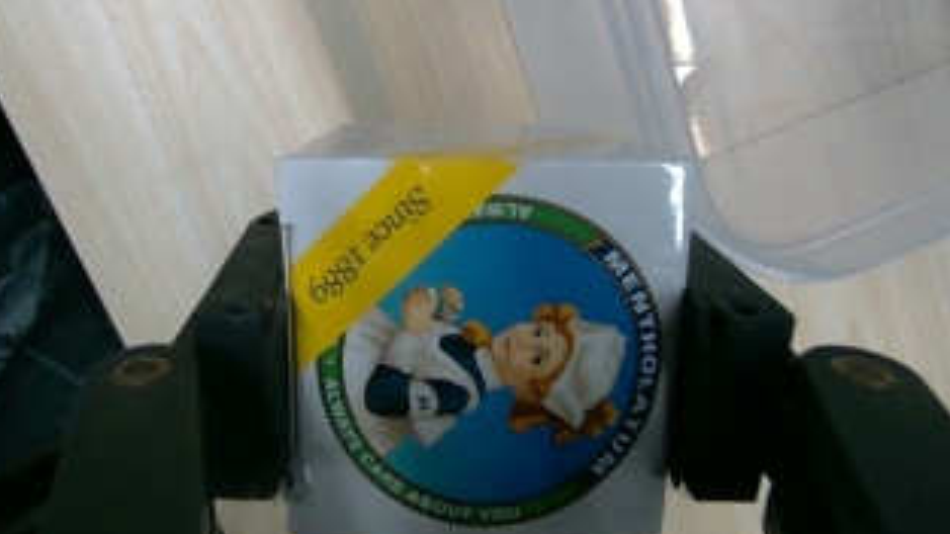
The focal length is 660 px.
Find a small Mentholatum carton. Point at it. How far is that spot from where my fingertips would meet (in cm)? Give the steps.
Where the fingertips would meet: at (457, 253), depth ≈ 11.2 cm
Small Mentholatum carton: at (490, 238), depth ≈ 7.9 cm
Ahead = object depth − fingertip depth = 7.9 − 11.2 = -3.3 cm
Right of the fingertips ≈ 0.1 cm
Down from the fingertips ≈ -0.4 cm
Total distance = √(ahead² + right² + down²) = √((-3.3)² + 0.1² + (-0.4)²) = 3.3 cm
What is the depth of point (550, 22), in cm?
22.9
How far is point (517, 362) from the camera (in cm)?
8.1
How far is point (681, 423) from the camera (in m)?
0.082
